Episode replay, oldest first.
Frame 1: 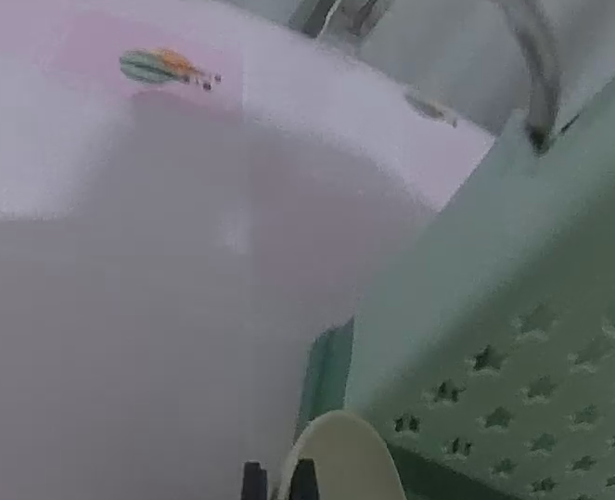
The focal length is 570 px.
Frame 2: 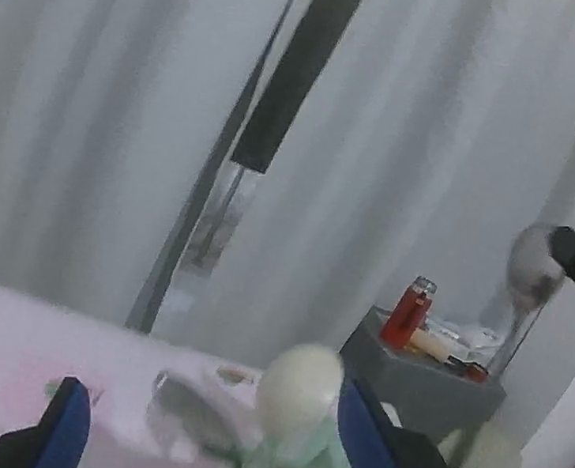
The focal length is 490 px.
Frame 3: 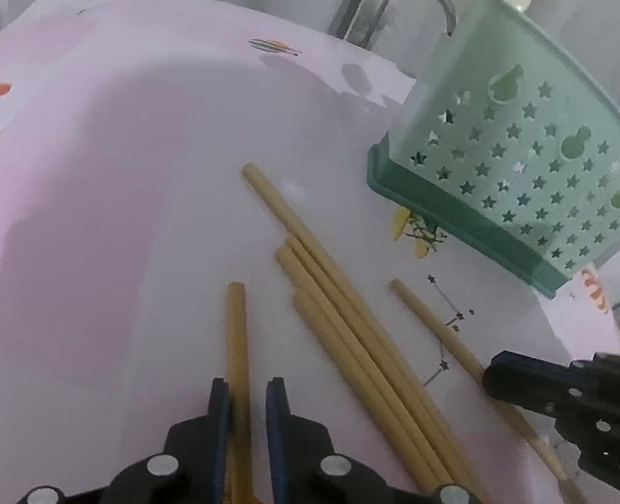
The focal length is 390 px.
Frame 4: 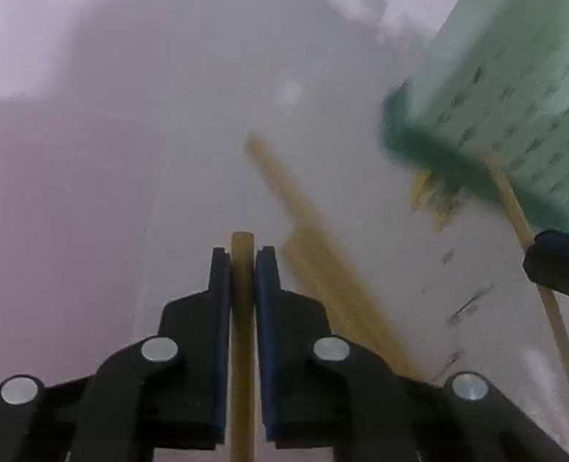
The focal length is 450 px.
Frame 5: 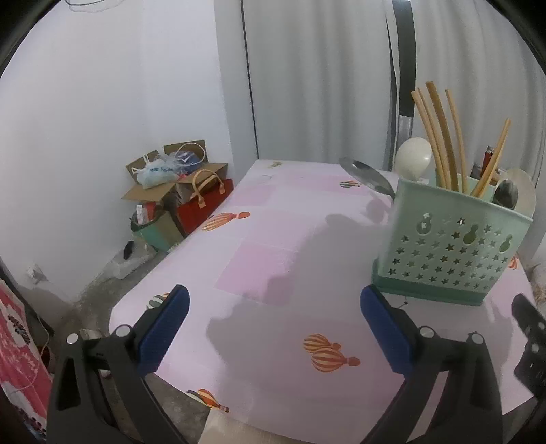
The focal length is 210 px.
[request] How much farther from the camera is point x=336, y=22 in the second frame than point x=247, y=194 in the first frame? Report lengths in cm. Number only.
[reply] 86.4
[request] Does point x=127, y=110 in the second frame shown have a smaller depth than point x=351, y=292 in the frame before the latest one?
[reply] no
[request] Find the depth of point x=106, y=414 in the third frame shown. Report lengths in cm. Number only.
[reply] 9.7
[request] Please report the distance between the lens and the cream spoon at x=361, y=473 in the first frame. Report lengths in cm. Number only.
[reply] 13.4
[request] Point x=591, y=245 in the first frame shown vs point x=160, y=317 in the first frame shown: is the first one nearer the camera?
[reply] yes
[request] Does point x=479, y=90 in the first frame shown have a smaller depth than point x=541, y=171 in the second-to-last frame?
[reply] no
